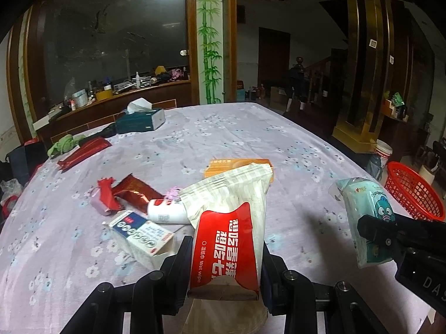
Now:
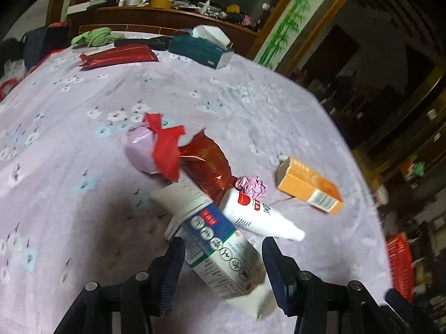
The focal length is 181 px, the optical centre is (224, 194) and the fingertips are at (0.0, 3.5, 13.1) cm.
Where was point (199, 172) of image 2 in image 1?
[132, 199]
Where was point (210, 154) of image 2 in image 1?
[133, 185]
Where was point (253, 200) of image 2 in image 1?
[166, 200]
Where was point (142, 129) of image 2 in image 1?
[95, 189]
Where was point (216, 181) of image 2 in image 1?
[142, 200]
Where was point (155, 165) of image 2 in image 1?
[105, 206]
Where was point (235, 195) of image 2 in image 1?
[152, 202]
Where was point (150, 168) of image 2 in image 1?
[104, 209]
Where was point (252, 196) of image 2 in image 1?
[169, 198]
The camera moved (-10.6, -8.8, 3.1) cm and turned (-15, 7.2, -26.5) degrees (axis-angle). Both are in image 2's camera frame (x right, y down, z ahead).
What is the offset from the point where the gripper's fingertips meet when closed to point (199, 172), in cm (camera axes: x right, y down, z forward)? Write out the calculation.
Same point in image 1: (132, 199)
Lens distortion: too large to triangulate
Estimated depth ≈ 15.6 cm
Right of the camera = (x - centre x) * depth / focal length = (199 - 224) * 15.6 / 181 = -2.2 cm
Down from the camera = (y - centre y) * depth / focal length = (172 - 194) * 15.6 / 181 = -1.9 cm
Offset = (right, down, depth) - fingertips = (-2.2, -1.9, 15.6) - (0.0, 3.5, 13.1) = (-2.2, -5.4, 2.5) cm
Would the fingertips close on that exact spot? no
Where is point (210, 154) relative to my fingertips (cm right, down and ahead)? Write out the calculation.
Same point in image 1: (133, 185)
Lens distortion: too large to triangulate
Estimated depth ≈ 15.9 cm
Right of the camera = (x - centre x) * depth / focal length = (210 - 224) * 15.9 / 181 = -1.2 cm
Down from the camera = (y - centre y) * depth / focal length = (154 - 194) * 15.9 / 181 = -3.5 cm
Offset = (right, down, depth) - fingertips = (-1.2, -3.5, 15.9) - (0.0, 3.5, 13.1) = (-1.2, -7.0, 2.8) cm
Would the fingertips close on that exact spot? no
